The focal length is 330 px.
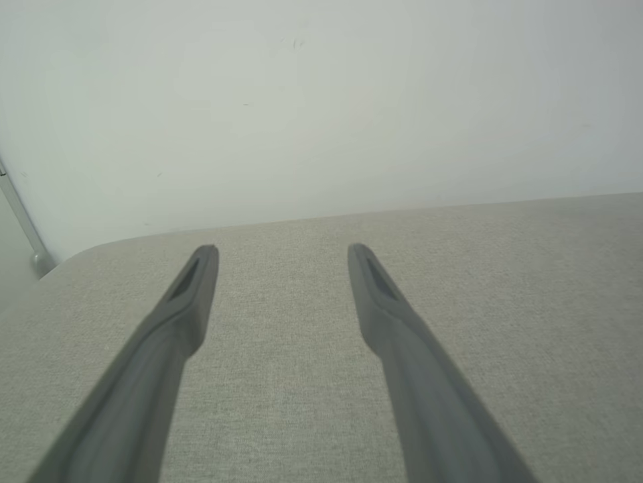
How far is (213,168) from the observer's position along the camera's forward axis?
2.191ft

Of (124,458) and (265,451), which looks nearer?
(124,458)

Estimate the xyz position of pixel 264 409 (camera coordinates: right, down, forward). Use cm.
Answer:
(-4.0, 11.9, 23.2)

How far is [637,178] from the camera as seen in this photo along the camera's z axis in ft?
2.331

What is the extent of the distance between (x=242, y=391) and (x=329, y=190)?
51.1cm

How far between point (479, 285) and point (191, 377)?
0.897 feet

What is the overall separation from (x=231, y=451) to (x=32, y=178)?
31.11 inches

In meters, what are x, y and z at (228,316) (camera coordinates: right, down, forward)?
(-0.090, 0.072, 0.313)

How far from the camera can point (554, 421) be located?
21.7cm

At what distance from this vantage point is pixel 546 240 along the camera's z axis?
1.281ft

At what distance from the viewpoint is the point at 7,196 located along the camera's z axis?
0.651 m

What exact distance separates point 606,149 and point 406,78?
1.449ft

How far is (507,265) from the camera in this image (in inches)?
13.89

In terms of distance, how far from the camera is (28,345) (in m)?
0.301

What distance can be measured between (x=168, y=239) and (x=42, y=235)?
0.507 metres

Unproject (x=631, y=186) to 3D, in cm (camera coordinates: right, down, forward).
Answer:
(66.4, -11.7, 71.8)

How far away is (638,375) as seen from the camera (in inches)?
9.36

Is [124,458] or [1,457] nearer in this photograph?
[124,458]

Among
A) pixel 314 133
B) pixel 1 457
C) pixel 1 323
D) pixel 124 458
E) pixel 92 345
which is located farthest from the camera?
pixel 314 133

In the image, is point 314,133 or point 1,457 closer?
point 1,457

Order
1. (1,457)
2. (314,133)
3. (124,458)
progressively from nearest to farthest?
(124,458) → (1,457) → (314,133)

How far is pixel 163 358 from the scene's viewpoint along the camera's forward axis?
69mm

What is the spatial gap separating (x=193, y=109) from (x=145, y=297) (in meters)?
0.414
